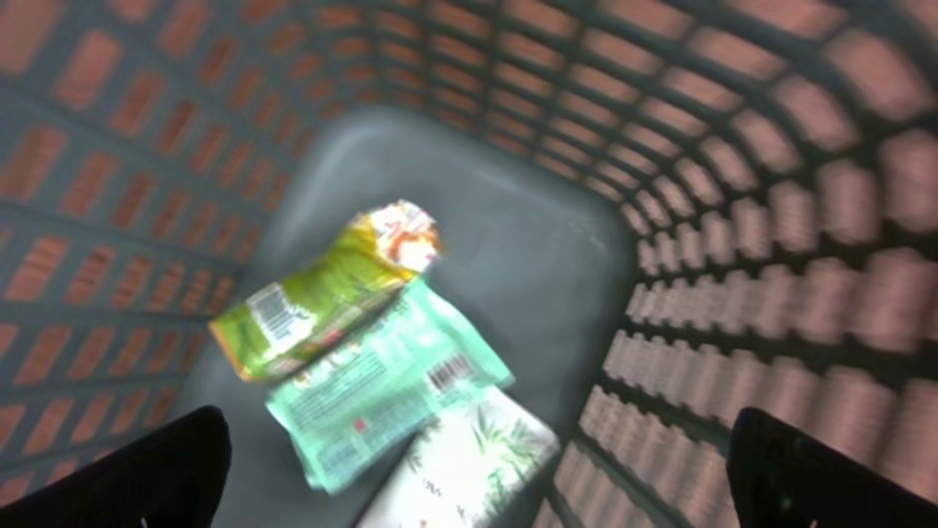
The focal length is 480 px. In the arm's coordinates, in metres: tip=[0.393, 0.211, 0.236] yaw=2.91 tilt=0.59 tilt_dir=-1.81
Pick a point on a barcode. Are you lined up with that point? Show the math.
Barcode: pixel (455, 368)
Where the gripper would land: (467, 365)
Offset right in the picture: about -0.007 m
Offset up in the picture: about -0.002 m
Picture right, in the arm's axes = (cos(yaw), sin(yaw)) = (cos(2.91), sin(2.91)) = (-0.973, 0.230)
Picture up, in the arm's axes = (-sin(yaw), cos(yaw)) = (-0.230, -0.973)
Move = offset right * picture right + offset up * picture up = -0.007 * (-0.973, 0.230) + (-0.002) * (-0.230, -0.973) = (0.007, 0.000) m
Goal = tip + move = (0.393, 0.211) + (0.007, 0.000) = (0.400, 0.211) m
Length of the move = sqrt(0.007^2 + 0.000^2) = 0.007 m
Lined up (within 0.02 m)? 0.007 < 0.02, so yes
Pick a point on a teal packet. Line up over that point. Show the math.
Teal packet: pixel (418, 365)
Where the gripper would land: (467, 365)
Offset right in the picture: about -0.029 m
Offset up in the picture: about 0.000 m
Picture right, in the arm's axes = (cos(yaw), sin(yaw)) = (cos(2.91), sin(2.91)) = (-0.973, 0.230)
Picture up, in the arm's axes = (-sin(yaw), cos(yaw)) = (-0.230, -0.973)
Move = offset right * picture right + offset up * picture up = -0.029 * (-0.973, 0.230) + 0.000 * (-0.230, -0.973) = (0.028, -0.007) m
Goal = tip + move = (0.393, 0.211) + (0.028, -0.007) = (0.421, 0.204) m
Length of the move = sqrt(0.028^2 + (-0.007)^2) = 0.029 m
Lined up before moving (within 0.02 m)? 0.029 >= 0.02, so no
